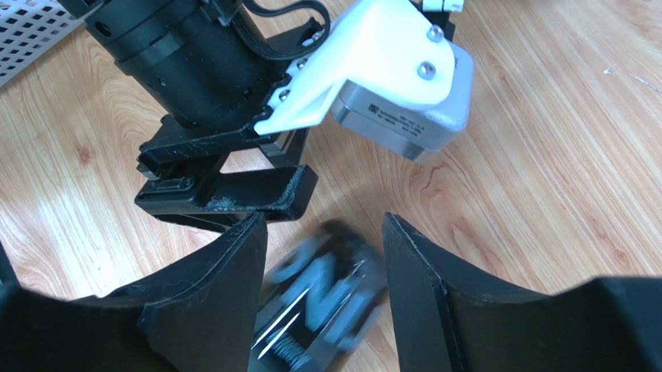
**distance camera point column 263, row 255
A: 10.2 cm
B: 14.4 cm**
B

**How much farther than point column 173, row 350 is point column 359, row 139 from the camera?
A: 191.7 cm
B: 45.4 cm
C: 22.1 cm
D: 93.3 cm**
C

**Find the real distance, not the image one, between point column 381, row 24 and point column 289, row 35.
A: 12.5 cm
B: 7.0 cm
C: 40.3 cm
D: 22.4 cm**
B

